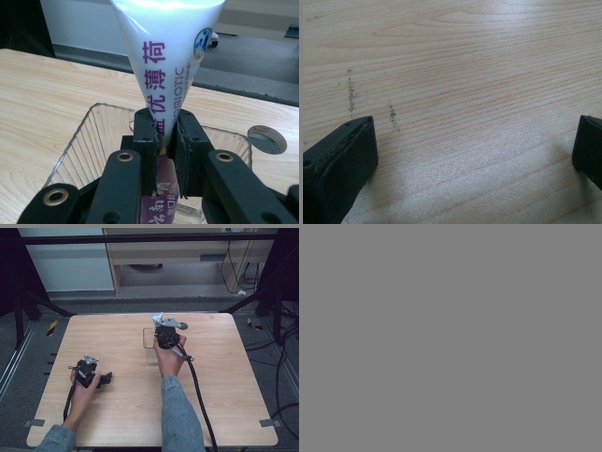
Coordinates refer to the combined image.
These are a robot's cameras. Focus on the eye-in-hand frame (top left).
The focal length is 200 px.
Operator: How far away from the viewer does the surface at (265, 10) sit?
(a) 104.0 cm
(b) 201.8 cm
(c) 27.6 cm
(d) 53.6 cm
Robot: a
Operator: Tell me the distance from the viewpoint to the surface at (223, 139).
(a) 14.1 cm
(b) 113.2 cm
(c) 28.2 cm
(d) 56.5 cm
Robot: a
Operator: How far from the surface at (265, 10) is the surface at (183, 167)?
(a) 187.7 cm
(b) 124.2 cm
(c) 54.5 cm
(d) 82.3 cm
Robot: b
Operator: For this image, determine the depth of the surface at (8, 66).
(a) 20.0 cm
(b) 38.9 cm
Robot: b
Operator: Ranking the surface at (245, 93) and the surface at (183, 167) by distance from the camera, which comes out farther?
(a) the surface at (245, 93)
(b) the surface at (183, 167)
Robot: a
